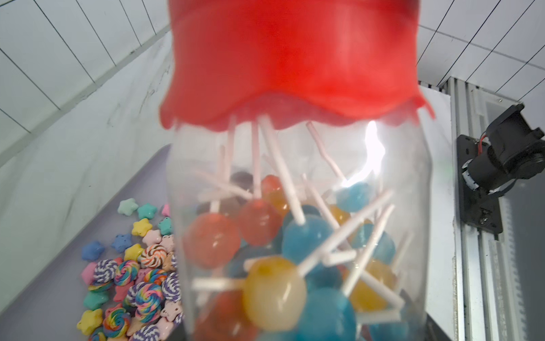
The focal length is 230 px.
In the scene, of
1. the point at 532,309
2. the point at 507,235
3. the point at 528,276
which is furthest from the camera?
the point at 507,235

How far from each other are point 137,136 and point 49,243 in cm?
17.8

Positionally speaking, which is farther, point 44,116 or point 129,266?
point 44,116

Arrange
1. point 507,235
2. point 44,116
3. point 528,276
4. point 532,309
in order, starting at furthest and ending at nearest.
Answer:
1. point 44,116
2. point 507,235
3. point 528,276
4. point 532,309

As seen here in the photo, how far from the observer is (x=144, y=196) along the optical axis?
0.37 m

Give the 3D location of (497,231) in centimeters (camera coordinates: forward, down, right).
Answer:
(33.9, 9.9, 38.5)

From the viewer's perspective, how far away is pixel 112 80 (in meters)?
0.49

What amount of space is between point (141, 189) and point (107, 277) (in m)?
0.12

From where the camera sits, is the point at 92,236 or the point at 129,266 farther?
the point at 92,236

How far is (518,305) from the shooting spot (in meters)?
0.29

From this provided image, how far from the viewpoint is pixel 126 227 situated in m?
0.34

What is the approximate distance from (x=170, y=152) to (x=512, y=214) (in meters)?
0.62

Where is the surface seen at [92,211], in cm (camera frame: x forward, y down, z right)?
(35.7, 5.4, -24.6)

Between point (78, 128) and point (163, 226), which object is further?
point (78, 128)

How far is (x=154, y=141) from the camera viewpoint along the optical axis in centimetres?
42.2

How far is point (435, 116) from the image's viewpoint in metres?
0.46

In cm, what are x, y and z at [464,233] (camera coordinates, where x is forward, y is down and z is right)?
(34.9, 10.2, 33.0)

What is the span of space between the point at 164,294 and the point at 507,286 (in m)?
0.49

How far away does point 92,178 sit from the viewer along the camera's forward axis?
0.39 metres

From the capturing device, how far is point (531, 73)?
0.47 meters

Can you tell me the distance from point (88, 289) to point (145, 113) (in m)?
0.27

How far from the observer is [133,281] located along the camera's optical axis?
300 millimetres

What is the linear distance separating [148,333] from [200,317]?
0.800 ft
